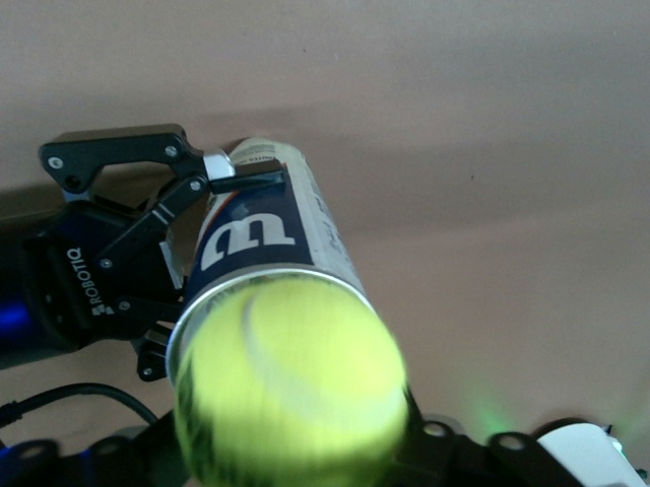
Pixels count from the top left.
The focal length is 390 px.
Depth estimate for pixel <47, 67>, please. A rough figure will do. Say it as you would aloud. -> two hundred fifty-seven millimetres
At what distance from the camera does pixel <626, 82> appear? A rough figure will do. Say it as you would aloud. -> three hundred thirty-eight millimetres
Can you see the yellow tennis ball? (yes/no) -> yes
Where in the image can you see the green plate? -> can't see any green plate
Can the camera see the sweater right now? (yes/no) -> no
